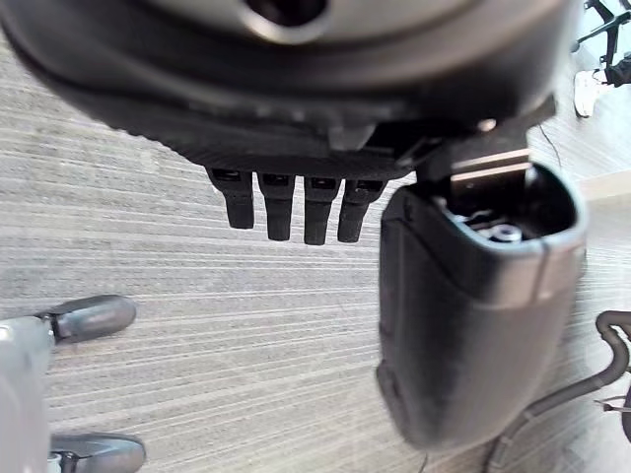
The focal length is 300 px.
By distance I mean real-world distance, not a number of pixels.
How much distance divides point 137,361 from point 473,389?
24.16 inches

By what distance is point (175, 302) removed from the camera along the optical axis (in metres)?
0.566

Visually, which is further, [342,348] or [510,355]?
[342,348]

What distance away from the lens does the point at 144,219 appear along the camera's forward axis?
1.826ft

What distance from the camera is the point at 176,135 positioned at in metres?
0.062

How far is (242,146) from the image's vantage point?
6.7cm

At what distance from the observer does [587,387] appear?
0.861m

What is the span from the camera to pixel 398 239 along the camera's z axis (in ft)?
0.250

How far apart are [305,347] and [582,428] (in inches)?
54.38

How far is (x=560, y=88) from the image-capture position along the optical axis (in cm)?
149.5

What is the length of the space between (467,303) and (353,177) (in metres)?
0.044

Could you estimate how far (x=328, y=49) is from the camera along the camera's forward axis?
0.139ft

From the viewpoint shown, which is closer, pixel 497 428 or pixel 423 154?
pixel 423 154

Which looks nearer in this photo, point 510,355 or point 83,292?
point 510,355

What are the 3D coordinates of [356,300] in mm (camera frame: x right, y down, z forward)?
(69, 130, 757)

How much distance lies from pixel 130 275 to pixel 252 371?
29.9 centimetres

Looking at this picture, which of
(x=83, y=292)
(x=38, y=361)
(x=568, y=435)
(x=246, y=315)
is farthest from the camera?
(x=568, y=435)

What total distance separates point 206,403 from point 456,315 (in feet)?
2.097

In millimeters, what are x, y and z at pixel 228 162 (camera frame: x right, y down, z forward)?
(-27, -24, 80)

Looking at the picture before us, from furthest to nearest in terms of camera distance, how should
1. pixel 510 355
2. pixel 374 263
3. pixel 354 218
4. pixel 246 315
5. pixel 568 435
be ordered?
pixel 568 435 > pixel 374 263 > pixel 246 315 > pixel 354 218 > pixel 510 355

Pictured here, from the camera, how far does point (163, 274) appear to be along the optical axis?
56.1 centimetres

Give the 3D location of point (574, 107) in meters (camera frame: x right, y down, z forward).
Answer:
(1.303, -0.752, 1.563)

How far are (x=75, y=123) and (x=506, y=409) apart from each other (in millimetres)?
716
